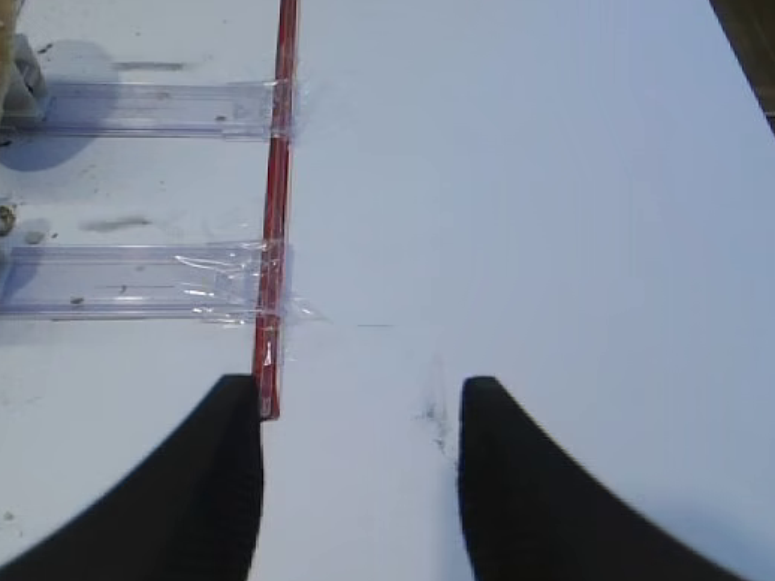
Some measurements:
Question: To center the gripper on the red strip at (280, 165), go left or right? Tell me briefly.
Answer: Should be left.

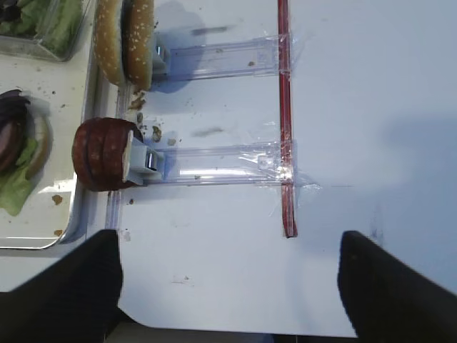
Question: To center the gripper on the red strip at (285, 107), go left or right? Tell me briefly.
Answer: Should be right.

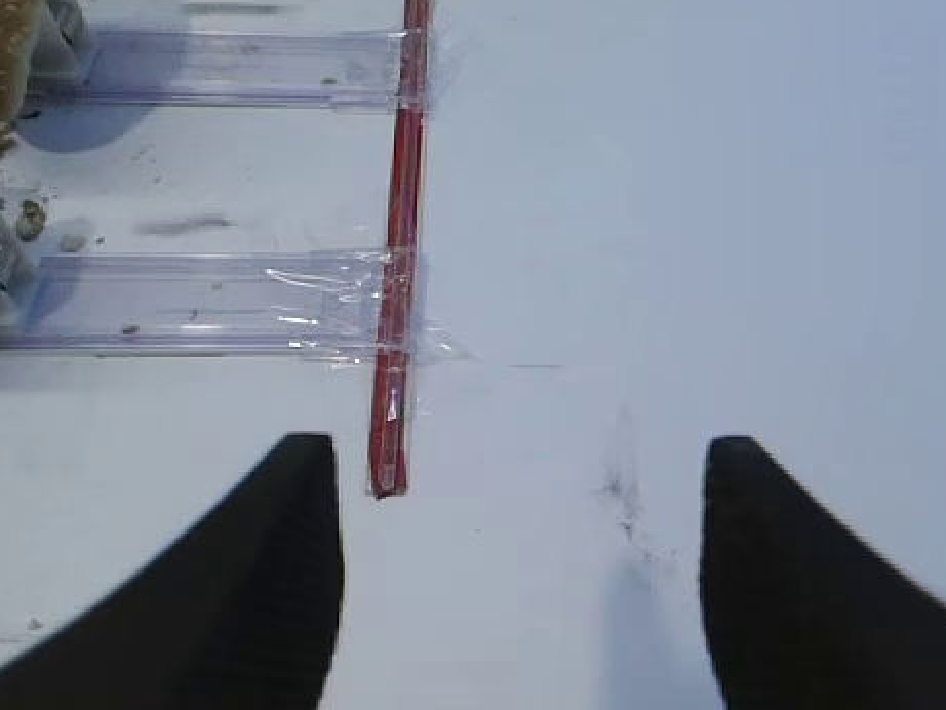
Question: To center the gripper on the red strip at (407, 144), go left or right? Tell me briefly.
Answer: Should be left.

